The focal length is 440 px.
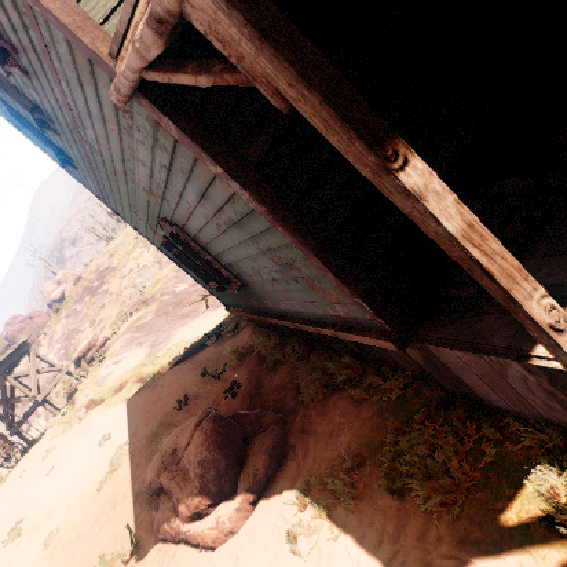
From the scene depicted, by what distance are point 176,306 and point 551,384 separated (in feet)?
63.7

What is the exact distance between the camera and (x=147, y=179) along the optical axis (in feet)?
18.1

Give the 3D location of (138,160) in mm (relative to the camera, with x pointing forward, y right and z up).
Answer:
(5057, -1687, 1382)

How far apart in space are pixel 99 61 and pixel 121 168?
2820mm

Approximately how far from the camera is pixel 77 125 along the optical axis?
5710mm

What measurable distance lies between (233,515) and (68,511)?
23.9ft

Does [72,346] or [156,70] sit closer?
[156,70]

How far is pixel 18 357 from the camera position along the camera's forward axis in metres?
18.2

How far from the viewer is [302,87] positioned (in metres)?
1.83

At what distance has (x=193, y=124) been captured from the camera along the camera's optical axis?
3491 mm

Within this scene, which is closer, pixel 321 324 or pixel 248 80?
pixel 248 80

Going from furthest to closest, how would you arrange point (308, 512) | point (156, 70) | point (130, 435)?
point (130, 435)
point (308, 512)
point (156, 70)

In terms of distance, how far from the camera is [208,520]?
5.74 meters

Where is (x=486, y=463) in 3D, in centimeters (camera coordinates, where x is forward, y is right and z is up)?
(366, 161, -147)

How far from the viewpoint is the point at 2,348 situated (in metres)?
17.8

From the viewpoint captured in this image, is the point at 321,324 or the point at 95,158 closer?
the point at 321,324

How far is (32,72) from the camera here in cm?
496

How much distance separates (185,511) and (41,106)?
6.20m

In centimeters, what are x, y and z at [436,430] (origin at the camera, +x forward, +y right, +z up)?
(427, 142, -141)

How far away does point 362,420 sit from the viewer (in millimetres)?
5420

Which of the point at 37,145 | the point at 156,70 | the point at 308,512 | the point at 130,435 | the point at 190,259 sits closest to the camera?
the point at 156,70

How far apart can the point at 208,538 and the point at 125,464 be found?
5521 millimetres

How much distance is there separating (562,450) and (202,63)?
341 cm
